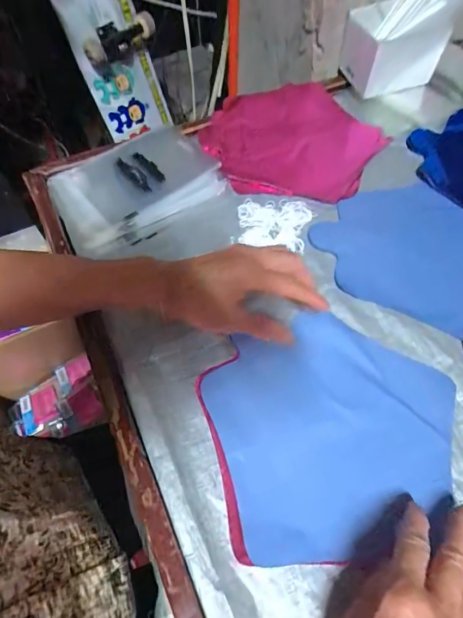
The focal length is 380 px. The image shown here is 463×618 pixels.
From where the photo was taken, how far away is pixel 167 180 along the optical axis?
506 millimetres

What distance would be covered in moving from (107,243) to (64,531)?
0.299 m

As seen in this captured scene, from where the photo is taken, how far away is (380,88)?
1.989 ft

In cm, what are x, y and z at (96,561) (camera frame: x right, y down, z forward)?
(-10.7, 20.0, 30.4)

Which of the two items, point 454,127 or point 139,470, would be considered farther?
point 454,127

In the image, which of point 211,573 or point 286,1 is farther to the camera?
point 286,1

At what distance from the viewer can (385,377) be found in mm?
392

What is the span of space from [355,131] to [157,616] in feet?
2.249

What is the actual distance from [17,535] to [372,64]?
695mm

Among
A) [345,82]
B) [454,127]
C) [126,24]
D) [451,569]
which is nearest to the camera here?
[451,569]

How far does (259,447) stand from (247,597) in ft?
0.381

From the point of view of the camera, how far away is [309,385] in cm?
39.4

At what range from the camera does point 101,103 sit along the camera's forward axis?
103.3 cm

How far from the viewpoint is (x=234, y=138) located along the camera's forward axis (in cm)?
56.3

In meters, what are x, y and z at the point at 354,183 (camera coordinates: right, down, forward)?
(0.170, -0.172, 0.527)

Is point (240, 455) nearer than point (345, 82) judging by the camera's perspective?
Yes

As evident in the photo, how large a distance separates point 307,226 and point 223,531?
0.345 meters

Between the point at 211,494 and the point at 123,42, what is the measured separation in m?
1.084

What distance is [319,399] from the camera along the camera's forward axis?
1.277 feet

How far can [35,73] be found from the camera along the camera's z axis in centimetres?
75.5

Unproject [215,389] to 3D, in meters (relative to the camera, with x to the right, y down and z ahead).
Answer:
(-0.016, 0.080, 0.382)

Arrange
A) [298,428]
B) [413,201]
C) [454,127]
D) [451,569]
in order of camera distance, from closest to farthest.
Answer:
[451,569] < [298,428] < [413,201] < [454,127]

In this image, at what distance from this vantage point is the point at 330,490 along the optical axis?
0.348 metres
